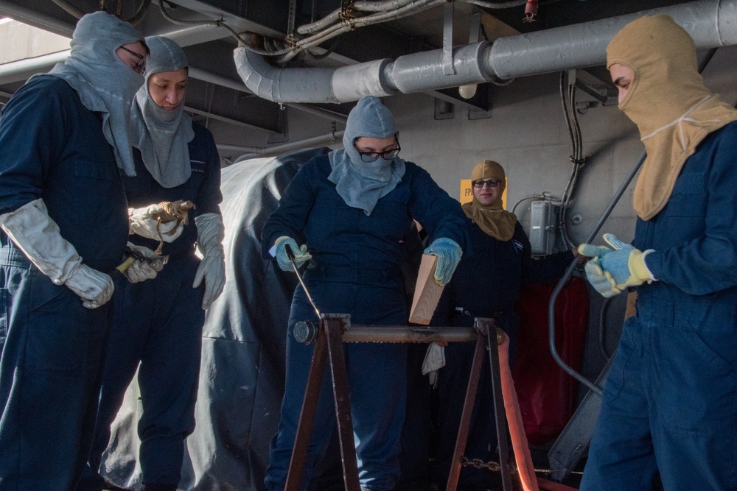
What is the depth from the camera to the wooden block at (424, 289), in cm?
233.0
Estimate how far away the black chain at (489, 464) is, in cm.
230.3
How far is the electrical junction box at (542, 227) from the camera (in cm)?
414.5
